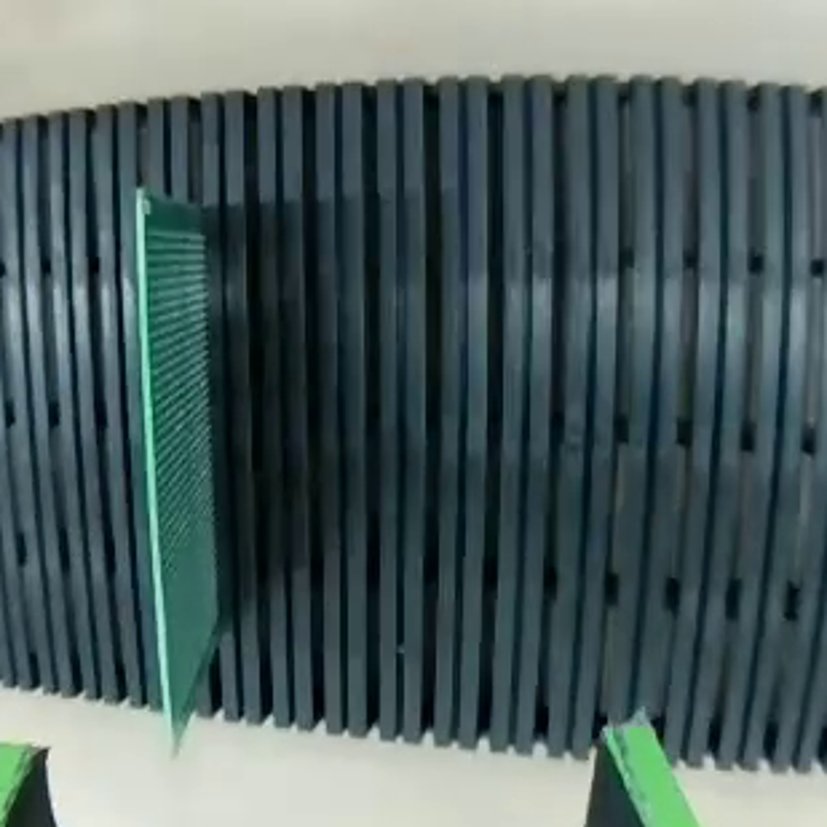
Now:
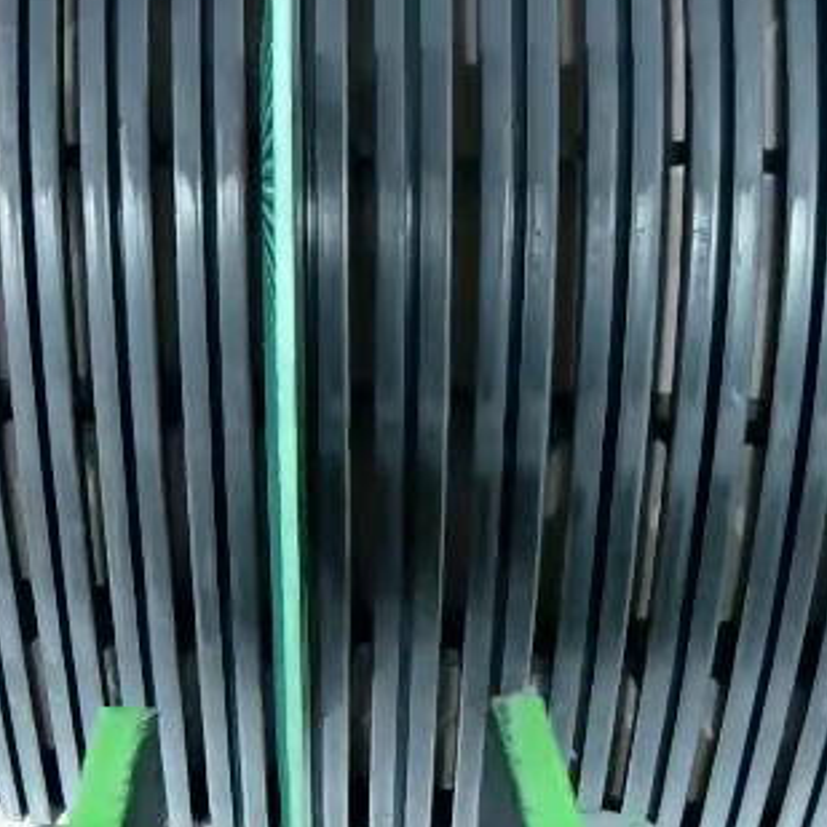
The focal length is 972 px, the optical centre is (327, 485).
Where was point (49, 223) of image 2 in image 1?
[82, 306]
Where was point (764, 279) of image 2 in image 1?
[511, 335]
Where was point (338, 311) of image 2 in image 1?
[248, 360]
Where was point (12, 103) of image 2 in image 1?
[61, 231]
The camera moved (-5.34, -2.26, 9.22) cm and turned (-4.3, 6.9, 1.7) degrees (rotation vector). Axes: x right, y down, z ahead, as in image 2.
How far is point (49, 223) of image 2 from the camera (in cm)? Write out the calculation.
In image 1: (82, 306)
Lens distortion: too large to triangulate
Depth: about 15.4 cm
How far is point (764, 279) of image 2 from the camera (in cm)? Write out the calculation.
In image 1: (511, 335)
Lens distortion: too large to triangulate
Depth: about 14.1 cm
